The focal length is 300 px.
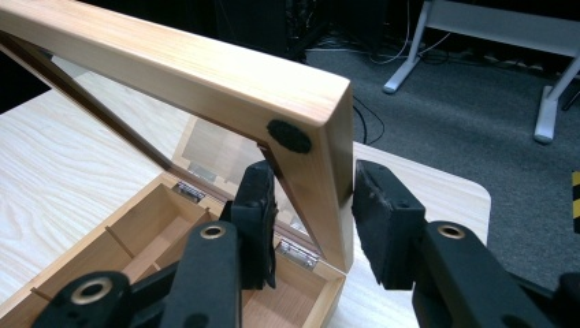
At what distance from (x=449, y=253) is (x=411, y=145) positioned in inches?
55.81

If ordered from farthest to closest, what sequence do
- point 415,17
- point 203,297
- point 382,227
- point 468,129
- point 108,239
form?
point 415,17, point 468,129, point 108,239, point 382,227, point 203,297

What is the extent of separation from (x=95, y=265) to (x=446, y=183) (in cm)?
43.6

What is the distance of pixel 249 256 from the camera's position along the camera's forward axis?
75 mm

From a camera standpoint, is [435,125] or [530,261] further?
[435,125]

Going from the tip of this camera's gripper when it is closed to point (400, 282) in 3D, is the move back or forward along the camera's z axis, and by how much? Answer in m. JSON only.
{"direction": "back", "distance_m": 0.034}

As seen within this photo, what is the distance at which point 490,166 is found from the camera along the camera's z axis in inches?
50.37

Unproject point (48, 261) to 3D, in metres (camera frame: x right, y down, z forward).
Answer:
(-0.278, 0.113, 0.341)

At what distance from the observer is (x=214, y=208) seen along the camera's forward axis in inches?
11.81

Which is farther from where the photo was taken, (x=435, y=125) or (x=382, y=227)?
(x=435, y=125)

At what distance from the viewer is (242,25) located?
1579mm

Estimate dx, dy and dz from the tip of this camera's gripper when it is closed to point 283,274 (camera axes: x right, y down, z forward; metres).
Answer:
(-0.015, 0.105, 0.187)

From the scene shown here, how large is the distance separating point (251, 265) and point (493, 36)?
1.95 m

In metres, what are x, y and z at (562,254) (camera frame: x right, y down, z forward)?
(0.929, 0.311, 1.005)

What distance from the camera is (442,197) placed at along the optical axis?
0.40 m

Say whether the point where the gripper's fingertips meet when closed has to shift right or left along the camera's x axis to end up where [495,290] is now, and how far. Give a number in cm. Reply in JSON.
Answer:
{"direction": "right", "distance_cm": 2.7}

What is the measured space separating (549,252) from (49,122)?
1451 millimetres

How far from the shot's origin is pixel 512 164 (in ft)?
4.21

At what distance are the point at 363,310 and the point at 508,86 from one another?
1.92m

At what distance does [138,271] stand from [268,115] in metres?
0.33

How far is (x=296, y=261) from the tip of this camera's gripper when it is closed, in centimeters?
16.9

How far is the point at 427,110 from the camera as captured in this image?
1.55 metres

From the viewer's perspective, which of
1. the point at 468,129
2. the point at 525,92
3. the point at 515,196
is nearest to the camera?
the point at 515,196

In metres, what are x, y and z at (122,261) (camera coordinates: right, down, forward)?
(-0.180, 0.106, 0.319)

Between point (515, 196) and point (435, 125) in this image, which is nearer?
point (515, 196)

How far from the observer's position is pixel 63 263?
261 millimetres

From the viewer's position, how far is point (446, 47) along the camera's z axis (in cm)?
193.6
